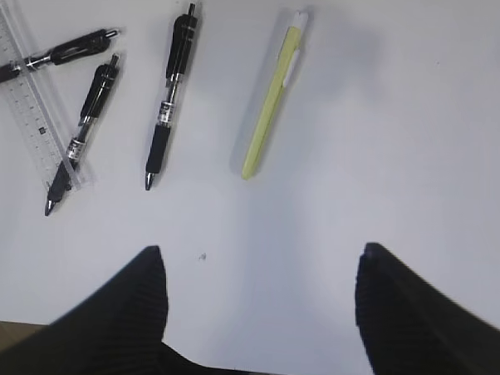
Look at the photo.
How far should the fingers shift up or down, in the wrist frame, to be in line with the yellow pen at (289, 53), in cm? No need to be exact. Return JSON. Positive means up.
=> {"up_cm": 3}
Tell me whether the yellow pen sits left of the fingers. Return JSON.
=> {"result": false}
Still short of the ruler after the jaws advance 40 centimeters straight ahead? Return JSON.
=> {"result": false}
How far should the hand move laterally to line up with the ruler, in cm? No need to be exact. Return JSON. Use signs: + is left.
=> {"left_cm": 18}
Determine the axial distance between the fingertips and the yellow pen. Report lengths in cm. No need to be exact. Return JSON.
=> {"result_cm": 20}
